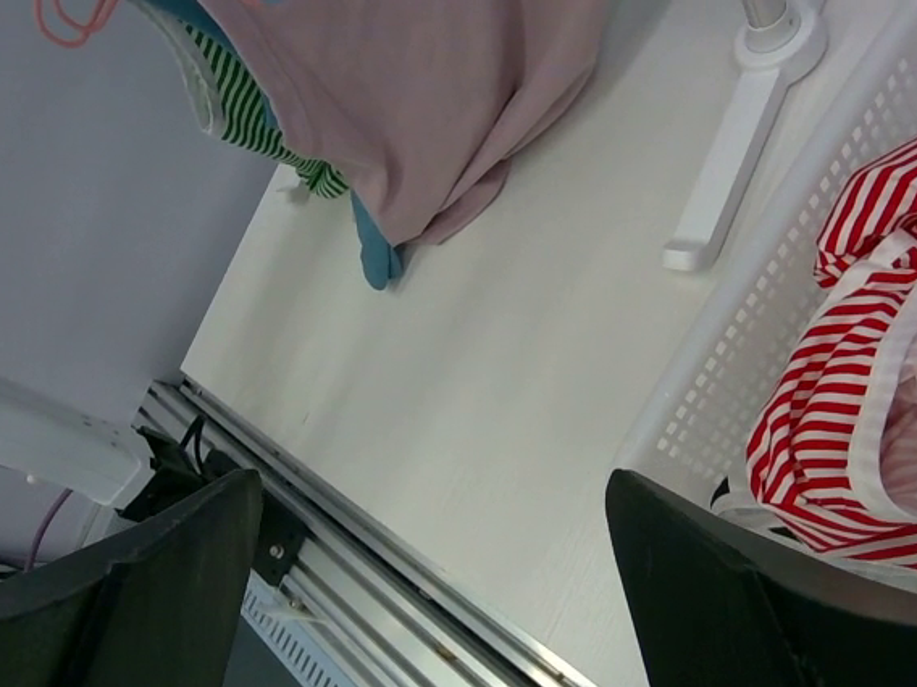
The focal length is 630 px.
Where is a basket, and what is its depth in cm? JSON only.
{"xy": [690, 431], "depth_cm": 36.2}
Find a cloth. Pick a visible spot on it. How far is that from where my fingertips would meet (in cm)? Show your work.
Where the fingertips would meet: at (433, 476), depth ≈ 14.9 cm
Cloth: at (848, 460), depth ≈ 27.0 cm
Forward = object depth - fingertip depth = 27.0 - 14.9 = 12.1 cm
Right of the fingertips ≈ 17.8 cm
Down from the fingertips ≈ 0.9 cm
Straight-line distance = sqrt(forward^2 + right^2 + down^2) = sqrt(12.1^2 + 17.8^2 + 0.9^2) = 21.5 cm
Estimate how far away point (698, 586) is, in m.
0.096
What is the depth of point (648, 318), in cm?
47.7
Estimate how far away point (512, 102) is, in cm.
53.5
